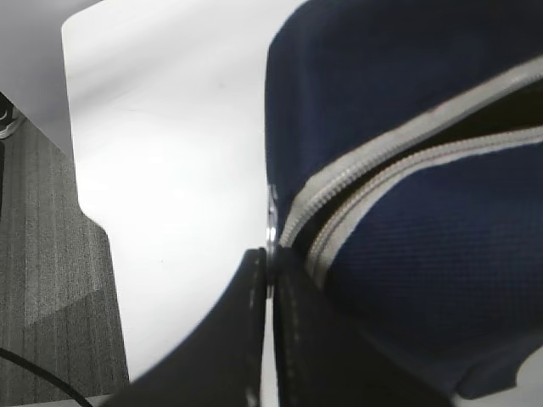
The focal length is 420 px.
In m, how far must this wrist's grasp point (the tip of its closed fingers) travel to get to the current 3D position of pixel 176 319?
0.23

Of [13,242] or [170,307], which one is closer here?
[170,307]

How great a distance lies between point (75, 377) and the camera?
118.7 centimetres

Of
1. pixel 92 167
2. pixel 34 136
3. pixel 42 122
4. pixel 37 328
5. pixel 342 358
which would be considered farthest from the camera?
pixel 34 136

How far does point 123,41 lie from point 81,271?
101.8cm

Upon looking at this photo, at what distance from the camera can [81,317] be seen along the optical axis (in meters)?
1.29

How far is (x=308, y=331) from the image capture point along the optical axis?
7.6cm

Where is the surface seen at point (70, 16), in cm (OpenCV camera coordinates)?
(-34.6, -29.3, 71.7)

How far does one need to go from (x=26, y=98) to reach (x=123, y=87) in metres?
0.38

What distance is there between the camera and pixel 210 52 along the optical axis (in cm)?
52.7

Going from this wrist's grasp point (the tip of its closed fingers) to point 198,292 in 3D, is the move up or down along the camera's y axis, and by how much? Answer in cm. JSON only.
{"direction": "down", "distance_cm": 5.8}

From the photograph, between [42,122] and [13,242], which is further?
[13,242]

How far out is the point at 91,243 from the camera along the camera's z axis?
4.773 feet

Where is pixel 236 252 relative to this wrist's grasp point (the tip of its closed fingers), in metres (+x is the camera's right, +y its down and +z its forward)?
(-0.030, 0.028, 0.222)

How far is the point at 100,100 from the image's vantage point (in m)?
0.53

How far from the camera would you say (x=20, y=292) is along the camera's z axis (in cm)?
141.7

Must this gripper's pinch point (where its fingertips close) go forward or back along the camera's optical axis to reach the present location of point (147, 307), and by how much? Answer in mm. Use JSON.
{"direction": "forward", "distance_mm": 215}

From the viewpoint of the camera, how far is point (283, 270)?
101mm

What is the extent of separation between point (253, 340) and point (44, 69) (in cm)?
84.0

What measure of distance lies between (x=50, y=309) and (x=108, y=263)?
22.0 centimetres

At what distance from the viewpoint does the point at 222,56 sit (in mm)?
514

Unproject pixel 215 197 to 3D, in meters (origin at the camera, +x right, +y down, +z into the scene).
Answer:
(-0.053, 0.008, 0.384)

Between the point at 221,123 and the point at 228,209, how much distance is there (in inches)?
4.49

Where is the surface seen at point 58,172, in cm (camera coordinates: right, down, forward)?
(-88.7, -6.4, 173.3)

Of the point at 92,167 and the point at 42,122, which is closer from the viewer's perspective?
the point at 92,167

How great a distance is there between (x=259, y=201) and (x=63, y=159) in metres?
1.66

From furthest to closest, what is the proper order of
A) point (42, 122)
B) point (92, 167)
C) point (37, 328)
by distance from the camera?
point (37, 328), point (42, 122), point (92, 167)
